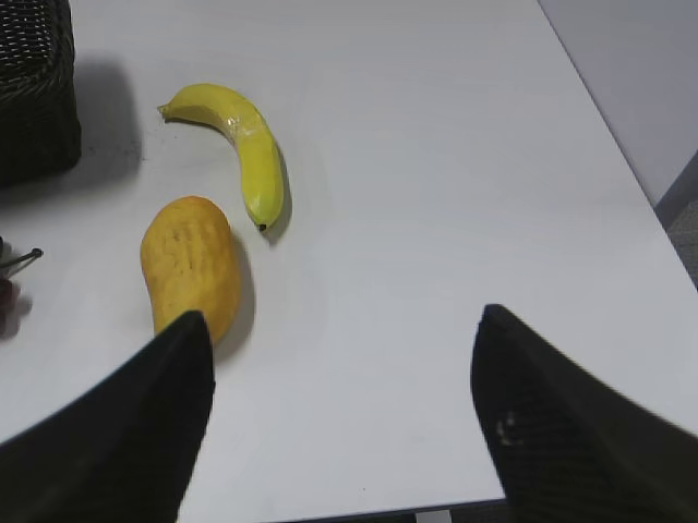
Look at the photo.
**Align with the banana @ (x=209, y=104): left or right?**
Left

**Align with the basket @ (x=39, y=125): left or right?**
Left

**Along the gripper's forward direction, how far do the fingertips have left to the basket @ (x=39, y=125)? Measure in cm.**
30.5 centimeters

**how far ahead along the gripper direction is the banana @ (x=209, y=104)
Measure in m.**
0.374 meters

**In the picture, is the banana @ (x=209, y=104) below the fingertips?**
No

